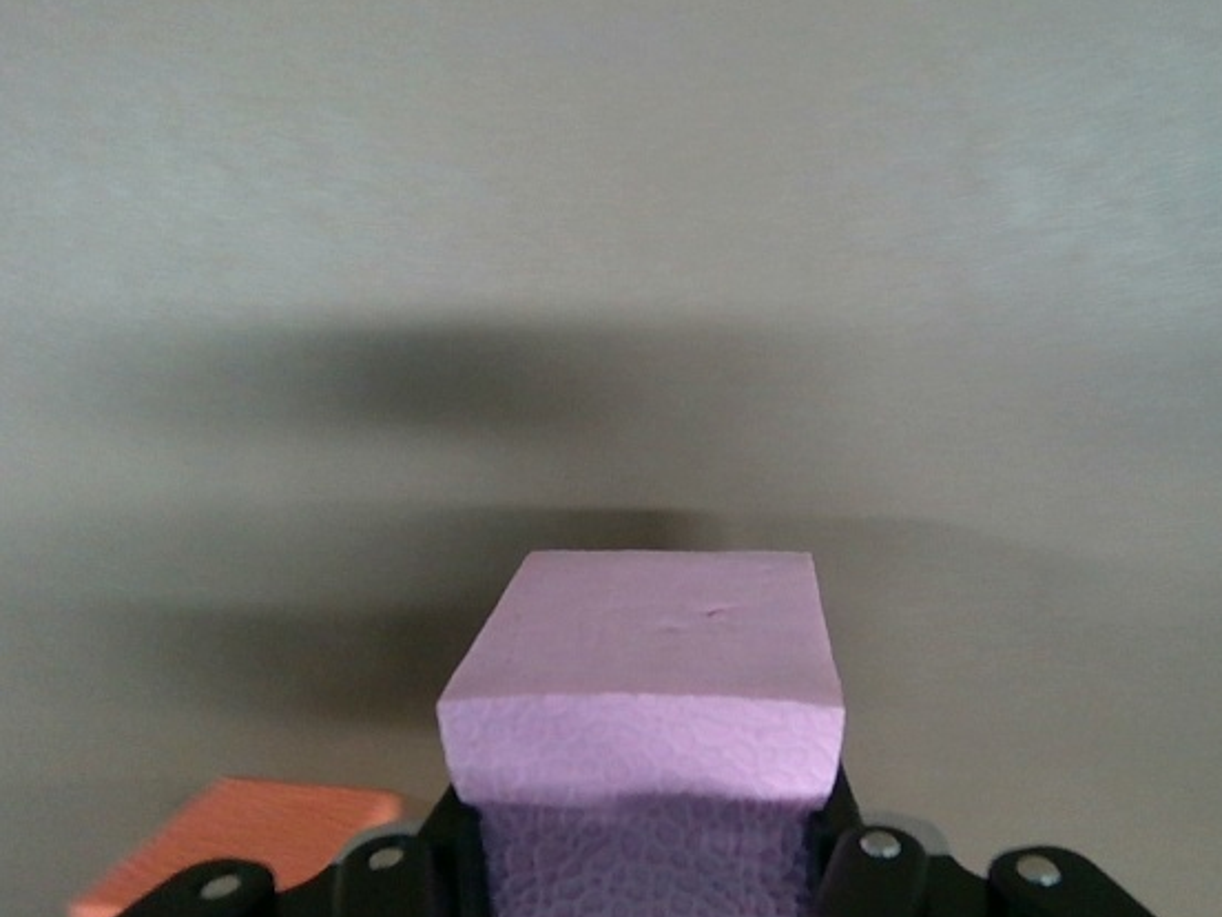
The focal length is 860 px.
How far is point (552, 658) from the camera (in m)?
0.135
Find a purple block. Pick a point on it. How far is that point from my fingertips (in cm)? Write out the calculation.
Where the fingertips would meet: pixel (656, 762), depth ≈ 16.4 cm
Purple block: pixel (643, 718), depth ≈ 12.4 cm
Ahead = object depth - fingertip depth = 12.4 - 16.4 = -4.0 cm
Right of the fingertips ≈ 0.1 cm
Down from the fingertips ≈ -2.1 cm
Straight-line distance = sqrt(ahead^2 + right^2 + down^2) = sqrt((-4.0)^2 + 0.1^2 + (-2.1)^2) = 4.5 cm
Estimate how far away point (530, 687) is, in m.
0.125
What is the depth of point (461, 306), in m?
0.240
